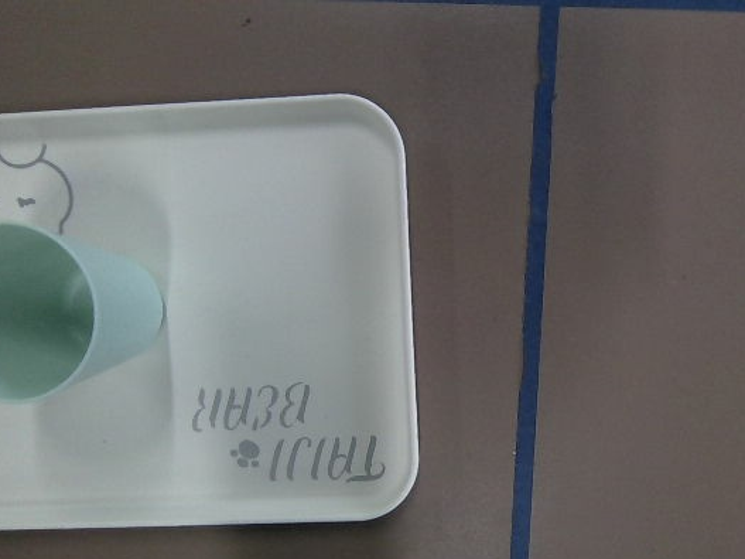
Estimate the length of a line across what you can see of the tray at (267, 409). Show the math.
Actual size ~ 22.4 cm
Edges: (194, 104), (205, 523)
Size in pixels = sqrt((205 - 194)**2 + (523 - 104)**2) = 419 px
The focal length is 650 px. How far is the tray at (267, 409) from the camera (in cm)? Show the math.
Distance from the camera = focal length * actual size / size in pixels = 650 * 22.4 / 419 = 34.7 cm
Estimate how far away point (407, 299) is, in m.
0.35
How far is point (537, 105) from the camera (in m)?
0.34
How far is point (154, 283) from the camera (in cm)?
35.0
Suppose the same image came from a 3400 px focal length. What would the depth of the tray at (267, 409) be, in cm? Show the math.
Distance from the camera = focal length * actual size / size in pixels = 3400 * 22.4 / 419 = 181.8 cm
